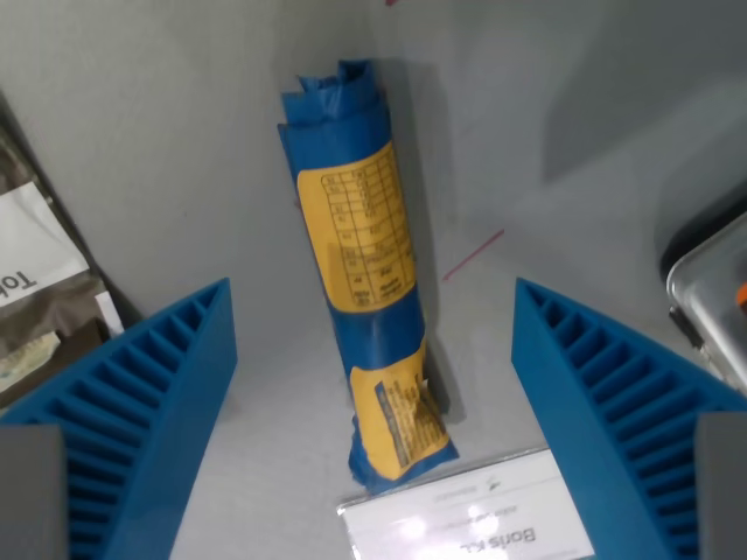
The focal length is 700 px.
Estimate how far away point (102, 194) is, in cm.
24.9
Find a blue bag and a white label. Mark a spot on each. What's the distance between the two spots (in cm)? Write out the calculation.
Blue bag: at (363, 257), depth ≈ 22.4 cm
White label: at (33, 243), depth ≈ 25.3 cm
Difference in the image plane ≈ 11.8 cm
Depth difference = 25.3 - 22.4 = 2.9 cm
Distance = sqrt(difference in the image plane^2 + depth difference^2) = sqrt(11.8^2 + 2.9^2) = 12.2 cm
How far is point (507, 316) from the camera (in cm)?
27.0
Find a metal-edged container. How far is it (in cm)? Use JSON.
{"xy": [711, 305], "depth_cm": 24.6}
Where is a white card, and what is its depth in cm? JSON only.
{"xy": [467, 525], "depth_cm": 30.6}
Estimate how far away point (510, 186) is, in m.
0.250
